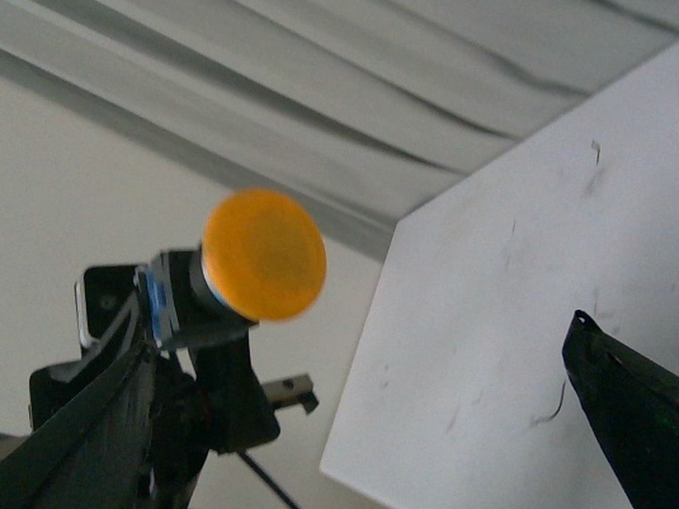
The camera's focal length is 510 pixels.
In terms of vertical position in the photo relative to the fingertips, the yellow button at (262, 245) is further up.
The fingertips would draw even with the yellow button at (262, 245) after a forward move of 4 cm.
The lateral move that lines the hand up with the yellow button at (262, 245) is 2 cm left.
